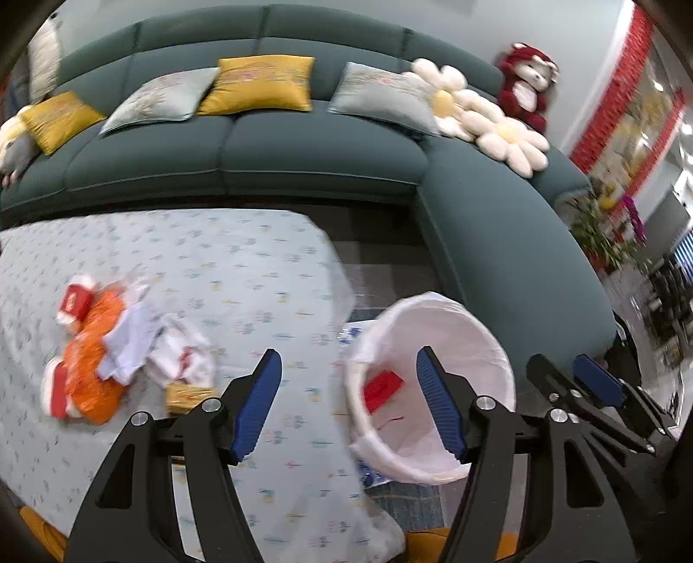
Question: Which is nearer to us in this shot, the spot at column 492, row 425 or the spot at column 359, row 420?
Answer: spot at column 492, row 425

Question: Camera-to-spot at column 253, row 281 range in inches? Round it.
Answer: 14

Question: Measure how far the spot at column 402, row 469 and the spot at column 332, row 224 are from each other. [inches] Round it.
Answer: 39

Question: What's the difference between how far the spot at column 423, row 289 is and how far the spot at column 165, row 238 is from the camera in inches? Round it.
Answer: 26

